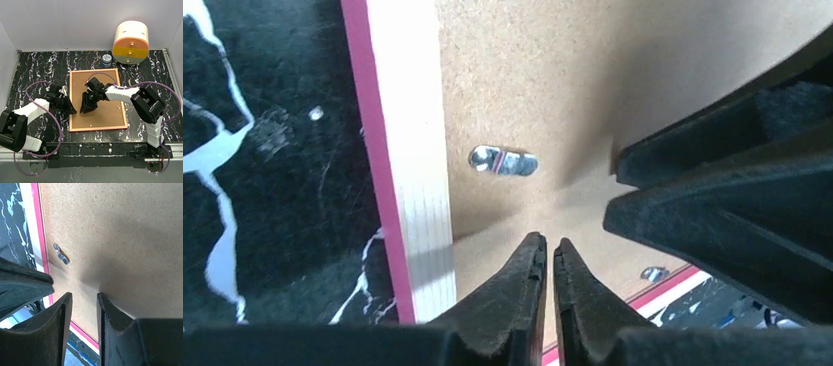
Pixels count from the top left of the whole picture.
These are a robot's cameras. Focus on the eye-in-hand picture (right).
<question>From fingertips to the metal turn clip @ x=502, y=159, what's the distance? No need to be exact. Don't use digits.</question>
<answer>three centimetres</answer>
